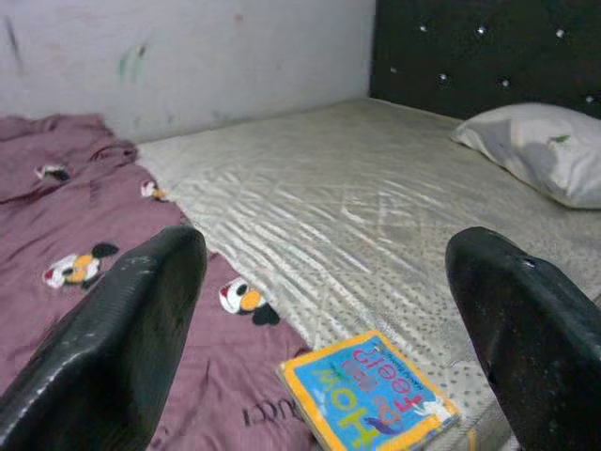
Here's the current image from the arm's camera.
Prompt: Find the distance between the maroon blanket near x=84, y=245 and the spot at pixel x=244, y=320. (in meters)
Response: Taking depth into account, the maroon blanket near x=84, y=245 and the spot at pixel x=244, y=320 are 0.394m apart.

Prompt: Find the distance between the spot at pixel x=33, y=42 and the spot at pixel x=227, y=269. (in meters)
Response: Taking depth into account, the spot at pixel x=33, y=42 and the spot at pixel x=227, y=269 are 0.918m apart.

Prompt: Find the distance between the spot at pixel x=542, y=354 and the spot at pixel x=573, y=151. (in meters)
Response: Taking depth into account, the spot at pixel x=542, y=354 and the spot at pixel x=573, y=151 are 1.047m apart.

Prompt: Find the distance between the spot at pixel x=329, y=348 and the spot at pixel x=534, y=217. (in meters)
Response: Taking depth into account, the spot at pixel x=329, y=348 and the spot at pixel x=534, y=217 are 0.600m apart.

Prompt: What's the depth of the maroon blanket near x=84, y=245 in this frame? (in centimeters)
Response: Looking through the camera, the maroon blanket near x=84, y=245 is about 73.0cm away.

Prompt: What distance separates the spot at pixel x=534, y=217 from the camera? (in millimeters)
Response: The range from the camera to the spot at pixel x=534, y=217 is 819mm.

